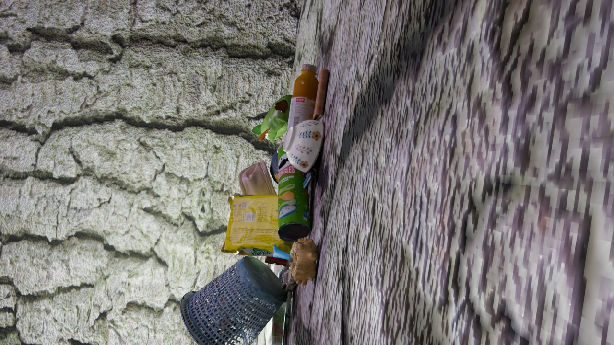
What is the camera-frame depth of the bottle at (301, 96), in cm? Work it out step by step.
Opposite edges: (306, 64), (296, 125)
Real size parallel to the image plane: about 15.6 cm
Size in pixels = sqrt((306 - 296)^2 + (125 - 64)^2) = 62 px
Focal length: about 440 px
Distance from the camera = focal length * real size / size in pixels = 440 * 15.6 / 62 = 110.7 cm
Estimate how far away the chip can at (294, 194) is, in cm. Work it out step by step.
Opposite edges: (282, 147), (284, 241)
Real size parallel to the image plane: about 20.6 cm
Size in pixels = sqrt((284 - 282)^2 + (241 - 147)^2) = 94 px
Distance from the camera = focal length * real size / size in pixels = 440 * 20.6 / 94 = 96.4 cm
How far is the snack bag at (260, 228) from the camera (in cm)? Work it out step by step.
Opposite edges: (223, 244), (292, 244)
Real size parallel to the image plane: about 16.7 cm
Size in pixels = 292 - 223 = 69 px
Distance from the camera = focal length * real size / size in pixels = 440 * 16.7 / 69 = 106.5 cm
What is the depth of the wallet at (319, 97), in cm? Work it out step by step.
Opposite edges: (325, 68), (317, 119)
Real size parallel to the image plane: about 11.8 cm
Size in pixels = sqrt((325 - 317)^2 + (119 - 68)^2) = 52 px
Distance from the camera = focal length * real size / size in pixels = 440 * 11.8 / 52 = 99.8 cm
